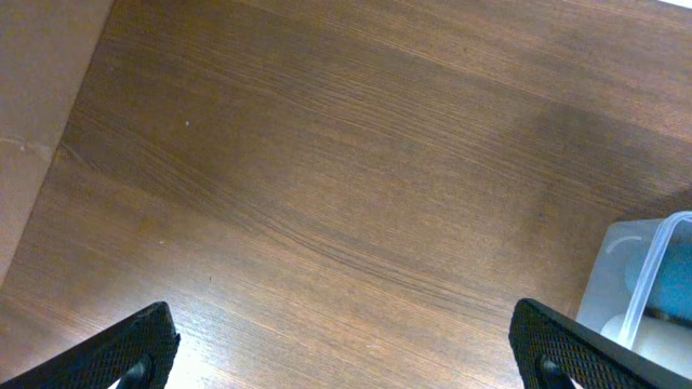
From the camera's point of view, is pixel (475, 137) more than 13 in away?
Yes.

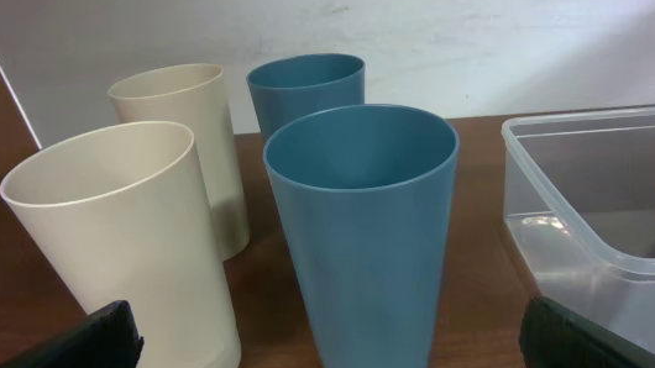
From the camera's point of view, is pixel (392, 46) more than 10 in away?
Yes.

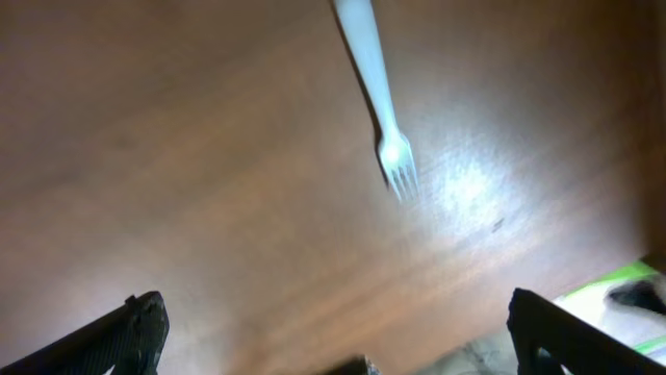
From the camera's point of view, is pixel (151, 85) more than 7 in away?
Yes.

